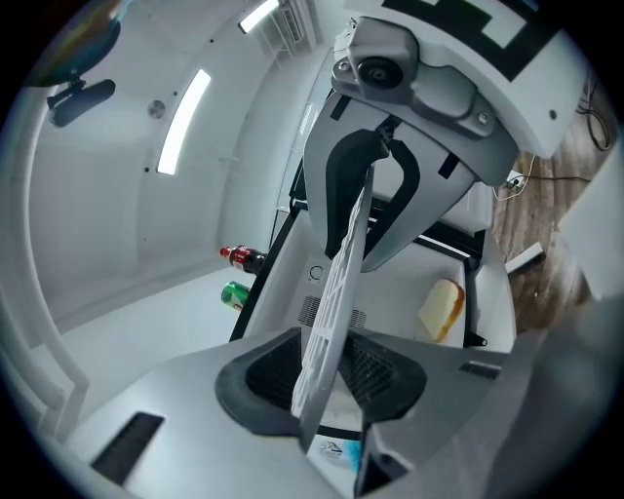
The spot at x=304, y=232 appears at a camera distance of 36.0 centimetres.
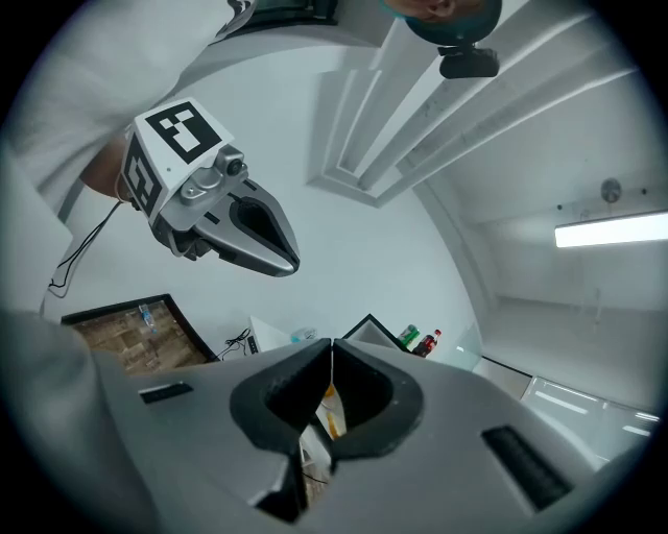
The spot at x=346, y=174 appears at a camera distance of 129.4 centimetres.
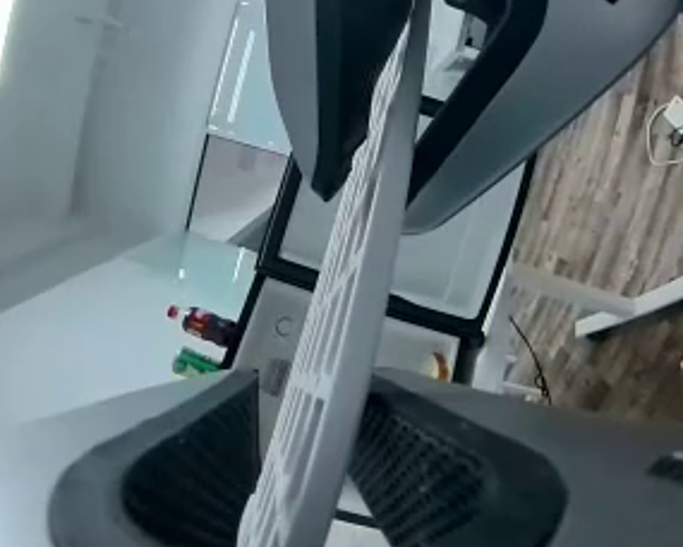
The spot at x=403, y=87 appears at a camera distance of 10.1 centimetres.
